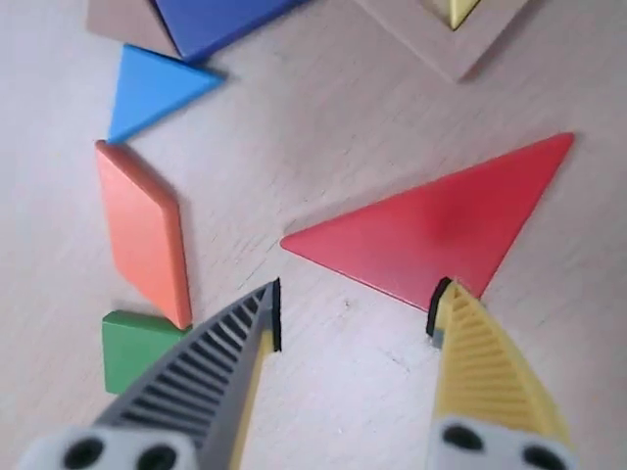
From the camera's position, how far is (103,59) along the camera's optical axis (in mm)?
153

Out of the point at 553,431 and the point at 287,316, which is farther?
the point at 287,316

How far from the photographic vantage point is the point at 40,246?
0.18m

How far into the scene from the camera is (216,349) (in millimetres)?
98

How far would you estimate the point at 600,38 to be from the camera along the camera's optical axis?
0.12m

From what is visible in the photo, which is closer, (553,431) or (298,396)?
(553,431)

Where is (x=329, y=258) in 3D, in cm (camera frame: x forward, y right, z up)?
(15.3, 0.9, -1.0)

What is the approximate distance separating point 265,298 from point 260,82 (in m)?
0.07

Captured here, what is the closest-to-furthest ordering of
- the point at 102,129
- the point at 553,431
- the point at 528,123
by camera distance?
the point at 553,431
the point at 528,123
the point at 102,129

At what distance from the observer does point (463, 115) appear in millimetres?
137

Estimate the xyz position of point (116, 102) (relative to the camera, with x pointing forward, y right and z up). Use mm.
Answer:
(151, -63, 43)

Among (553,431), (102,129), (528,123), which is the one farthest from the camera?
(102,129)

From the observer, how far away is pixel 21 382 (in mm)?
203

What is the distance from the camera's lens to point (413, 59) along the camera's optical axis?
0.13 metres

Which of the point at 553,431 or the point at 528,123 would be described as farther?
the point at 528,123

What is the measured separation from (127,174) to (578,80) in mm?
146

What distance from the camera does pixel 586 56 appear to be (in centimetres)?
12.7

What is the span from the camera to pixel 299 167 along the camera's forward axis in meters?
0.15

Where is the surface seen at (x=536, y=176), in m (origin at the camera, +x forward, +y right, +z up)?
(0.133, 0.069, 0.016)

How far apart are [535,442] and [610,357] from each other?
10.1cm

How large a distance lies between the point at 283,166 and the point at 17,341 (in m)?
0.15

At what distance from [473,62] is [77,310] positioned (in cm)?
17.4

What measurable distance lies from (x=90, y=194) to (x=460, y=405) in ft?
0.48
